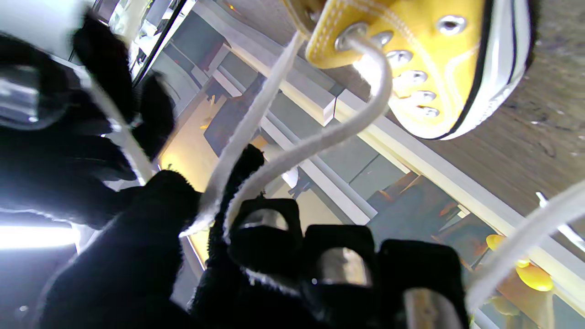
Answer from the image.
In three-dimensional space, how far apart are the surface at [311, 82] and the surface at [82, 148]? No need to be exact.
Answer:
51 centimeters
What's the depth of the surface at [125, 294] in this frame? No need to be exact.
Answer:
5 centimeters
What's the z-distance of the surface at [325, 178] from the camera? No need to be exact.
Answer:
49 centimeters
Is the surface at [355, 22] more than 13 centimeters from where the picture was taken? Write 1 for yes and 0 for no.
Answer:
0
